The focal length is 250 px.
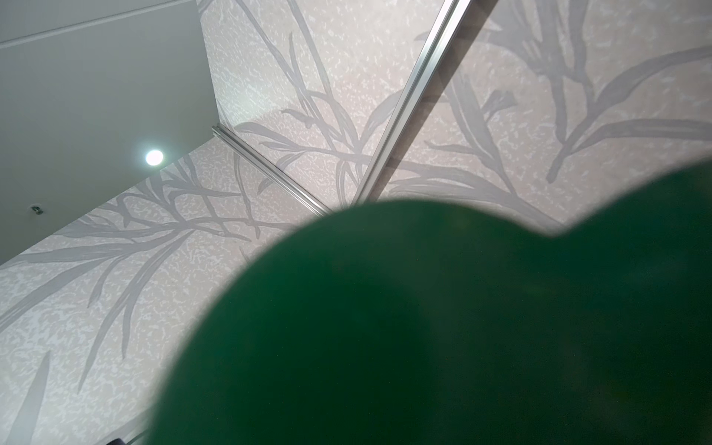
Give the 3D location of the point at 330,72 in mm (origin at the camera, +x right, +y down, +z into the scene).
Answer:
(-36, -288, 511)

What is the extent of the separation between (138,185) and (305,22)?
0.625 metres

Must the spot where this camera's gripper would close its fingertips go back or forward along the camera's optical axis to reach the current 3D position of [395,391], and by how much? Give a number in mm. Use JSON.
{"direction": "back", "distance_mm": 21}

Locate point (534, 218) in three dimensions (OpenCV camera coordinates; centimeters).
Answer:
(34.1, -1.0, 45.7)

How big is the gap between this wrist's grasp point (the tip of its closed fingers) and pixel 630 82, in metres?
0.441

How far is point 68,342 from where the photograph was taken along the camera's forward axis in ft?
1.730

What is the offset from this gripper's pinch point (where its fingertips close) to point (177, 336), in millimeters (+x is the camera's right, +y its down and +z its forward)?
(-395, 193, 485)

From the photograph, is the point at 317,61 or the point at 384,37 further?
the point at 317,61

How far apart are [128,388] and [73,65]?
136.8cm

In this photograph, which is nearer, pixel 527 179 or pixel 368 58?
pixel 527 179

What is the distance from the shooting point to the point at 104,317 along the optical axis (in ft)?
1.841

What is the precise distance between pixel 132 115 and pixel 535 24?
4.792 ft

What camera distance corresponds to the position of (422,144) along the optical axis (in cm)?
49.4

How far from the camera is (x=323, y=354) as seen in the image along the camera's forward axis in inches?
2.76

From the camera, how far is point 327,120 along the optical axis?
59.1 centimetres

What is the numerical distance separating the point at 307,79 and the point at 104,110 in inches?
44.10

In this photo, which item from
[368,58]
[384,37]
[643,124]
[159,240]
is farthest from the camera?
[159,240]

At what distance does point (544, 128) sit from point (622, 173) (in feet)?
0.380

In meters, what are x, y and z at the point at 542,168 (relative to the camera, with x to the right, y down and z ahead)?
(0.313, -0.083, 0.401)

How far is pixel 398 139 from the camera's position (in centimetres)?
47.3

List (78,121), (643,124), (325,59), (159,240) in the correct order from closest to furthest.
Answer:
1. (643,124)
2. (325,59)
3. (159,240)
4. (78,121)

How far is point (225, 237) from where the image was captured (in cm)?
71.1

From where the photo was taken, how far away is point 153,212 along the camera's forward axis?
691mm

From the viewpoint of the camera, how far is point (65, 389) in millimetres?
495

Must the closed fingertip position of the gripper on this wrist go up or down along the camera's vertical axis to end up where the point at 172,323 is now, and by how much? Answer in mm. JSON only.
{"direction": "down", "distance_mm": 167}

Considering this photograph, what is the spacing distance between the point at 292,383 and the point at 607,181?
50.0 cm

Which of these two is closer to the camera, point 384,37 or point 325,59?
point 384,37
